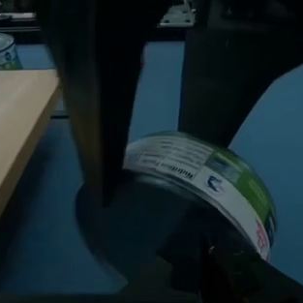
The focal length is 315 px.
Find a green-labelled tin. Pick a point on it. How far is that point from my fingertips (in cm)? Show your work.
Where the fingertips would meet: at (202, 231), depth ~ 11.0 cm
Green-labelled tin: at (200, 184), depth ~ 10.3 cm
Forward = object depth - fingertip depth = 10.3 - 11.0 = -0.7 cm
Right of the fingertips ~ -0.1 cm
Down from the fingertips ~ -1.7 cm
Total distance = sqrt(forward**2 + right**2 + down**2) = sqrt((-0.7)**2 + (-0.1)**2 + (-1.7)**2) = 1.8 cm
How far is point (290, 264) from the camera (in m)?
0.178
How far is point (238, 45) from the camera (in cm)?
12.4
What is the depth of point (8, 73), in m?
0.269
